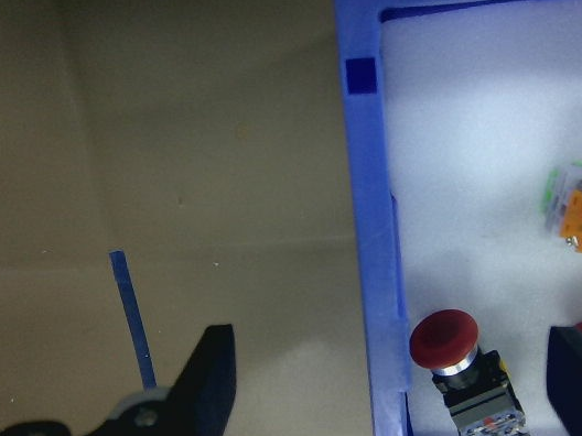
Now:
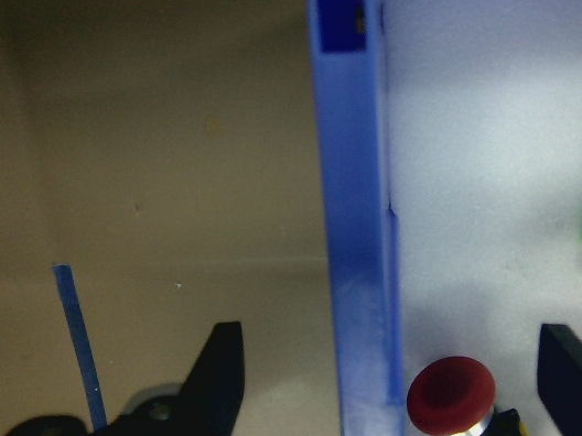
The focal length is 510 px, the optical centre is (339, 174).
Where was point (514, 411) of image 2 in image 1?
[495, 352]
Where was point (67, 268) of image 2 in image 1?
[121, 253]
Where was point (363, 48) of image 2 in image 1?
[375, 91]
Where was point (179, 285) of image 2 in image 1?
[216, 264]
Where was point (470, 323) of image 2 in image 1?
[456, 282]
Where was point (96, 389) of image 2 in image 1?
[146, 355]
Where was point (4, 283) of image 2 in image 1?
[67, 269]
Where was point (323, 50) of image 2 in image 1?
[349, 92]
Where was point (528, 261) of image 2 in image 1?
[501, 231]
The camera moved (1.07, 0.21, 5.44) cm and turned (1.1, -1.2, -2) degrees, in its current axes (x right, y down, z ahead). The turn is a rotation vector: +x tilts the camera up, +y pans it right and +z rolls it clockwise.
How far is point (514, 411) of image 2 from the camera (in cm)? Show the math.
Same point in image 1: (495, 352)
Lens distortion: small
Corrected for the turn = (495, 352) rotated by (-1.1, 1.2, 2) degrees = (501, 370)
Disparity in y = 370 - 411 = -41 px
Pixels from centre = 370 - 174 = 196 px
Depth = (focal length · move down - pixels from centre · move ahead) / disparity = (510 · 0.21 - 196 · 5.44) / (-41) = (107.1 - 1066.24) / (-41) = -959.14 / (-41) = 23.4 cm
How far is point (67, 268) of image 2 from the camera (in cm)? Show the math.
Same point in image 1: (121, 253)
Lens distortion: small
Corrected for the turn = (121, 253) rotated by (-1.1, 1.2, 2) degrees = (130, 255)
Disparity in x = 130 - 67 = 63 px
Pixels from centre = 130 - 339 = -209 px
Depth = (focal length · move right - pixels from centre · move ahead) / disparity = (510 · 1.07 - (-209) · 5.44) / 63 = (545.7 - (-1136.96)) / 63 = 1682.66 / 63 = 26.7 cm
